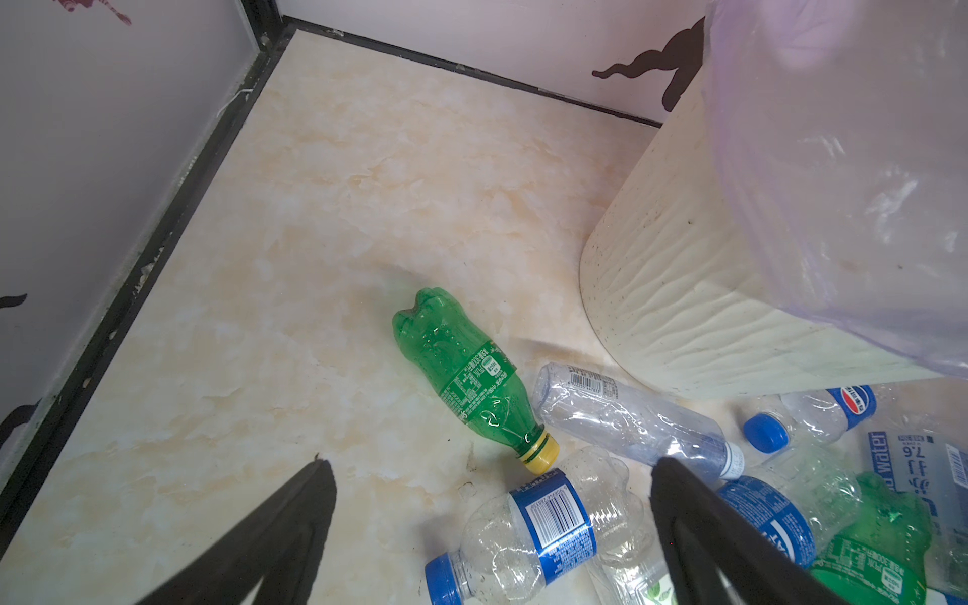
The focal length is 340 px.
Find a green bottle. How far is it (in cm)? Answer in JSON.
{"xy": [469, 370], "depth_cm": 25.7}
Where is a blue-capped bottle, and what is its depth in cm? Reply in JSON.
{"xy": [814, 414], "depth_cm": 31.7}
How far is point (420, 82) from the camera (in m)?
0.452
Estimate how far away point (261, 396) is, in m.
0.273
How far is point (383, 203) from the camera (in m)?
0.366
